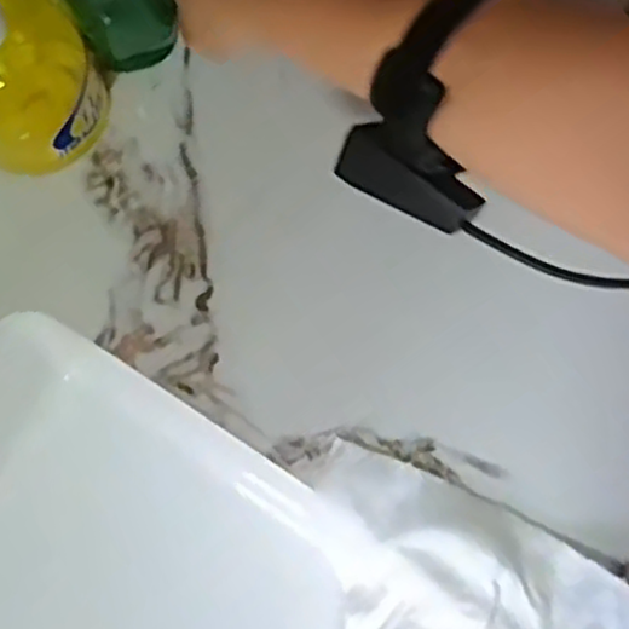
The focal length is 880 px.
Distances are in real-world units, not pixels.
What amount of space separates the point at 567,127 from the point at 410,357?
20.7 cm

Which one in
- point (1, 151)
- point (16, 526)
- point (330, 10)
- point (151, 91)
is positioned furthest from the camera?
point (16, 526)

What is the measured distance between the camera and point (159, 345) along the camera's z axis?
1.615 feet

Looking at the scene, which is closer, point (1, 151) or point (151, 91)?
point (1, 151)

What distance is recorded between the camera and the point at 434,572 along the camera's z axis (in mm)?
478

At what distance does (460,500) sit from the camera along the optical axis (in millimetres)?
484

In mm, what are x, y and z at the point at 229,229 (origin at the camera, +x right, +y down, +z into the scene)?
(-49, -49, 504)

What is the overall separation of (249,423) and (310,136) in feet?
0.56

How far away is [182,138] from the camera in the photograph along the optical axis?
1.674 ft

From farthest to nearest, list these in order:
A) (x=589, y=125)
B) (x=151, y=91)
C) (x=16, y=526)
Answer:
(x=16, y=526), (x=151, y=91), (x=589, y=125)

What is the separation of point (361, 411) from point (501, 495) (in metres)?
0.09

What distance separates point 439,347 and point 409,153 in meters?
0.15

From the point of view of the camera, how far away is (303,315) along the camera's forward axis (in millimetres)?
503

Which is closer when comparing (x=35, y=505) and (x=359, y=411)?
(x=359, y=411)

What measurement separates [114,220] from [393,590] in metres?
0.26

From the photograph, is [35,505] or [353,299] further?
[35,505]

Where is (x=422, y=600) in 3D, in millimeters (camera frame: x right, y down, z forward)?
(58, 155, 493)

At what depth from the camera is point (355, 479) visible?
0.48m

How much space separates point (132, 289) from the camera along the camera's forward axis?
497 mm

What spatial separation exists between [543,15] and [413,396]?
233 mm

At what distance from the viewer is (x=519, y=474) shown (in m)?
0.49

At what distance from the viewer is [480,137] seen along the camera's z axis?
13.74 inches

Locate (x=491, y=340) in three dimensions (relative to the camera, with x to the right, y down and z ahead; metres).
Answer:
(0.101, 0.014, 0.506)
